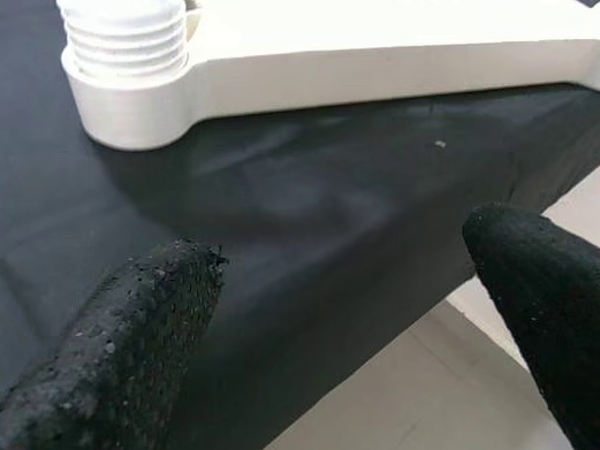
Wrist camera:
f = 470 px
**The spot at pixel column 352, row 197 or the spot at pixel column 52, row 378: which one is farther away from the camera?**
The spot at pixel column 352, row 197

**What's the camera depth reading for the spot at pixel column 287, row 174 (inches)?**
About 8.7 inches

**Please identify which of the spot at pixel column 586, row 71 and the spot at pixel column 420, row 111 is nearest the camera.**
The spot at pixel column 420, row 111

